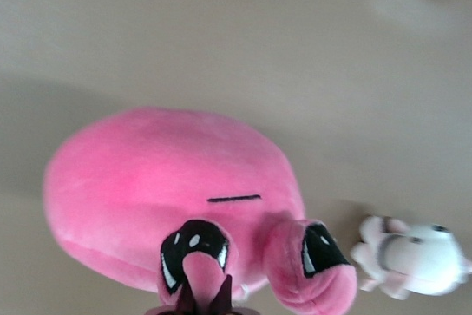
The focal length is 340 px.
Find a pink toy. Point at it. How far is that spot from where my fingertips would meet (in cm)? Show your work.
Where the fingertips would meet: pixel (207, 306), depth ≈ 16.4 cm
Pink toy: pixel (162, 197), depth ≈ 18.9 cm
Ahead = object depth - fingertip depth = 18.9 - 16.4 = 2.5 cm
Right of the fingertips ≈ -2.7 cm
Down from the fingertips ≈ -5.2 cm
Total distance = √(ahead² + right² + down²) = √(2.5² + (-2.7)² + (-5.2)²) = 6.4 cm
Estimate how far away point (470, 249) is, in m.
0.747
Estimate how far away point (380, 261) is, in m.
0.572
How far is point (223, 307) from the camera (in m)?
0.130
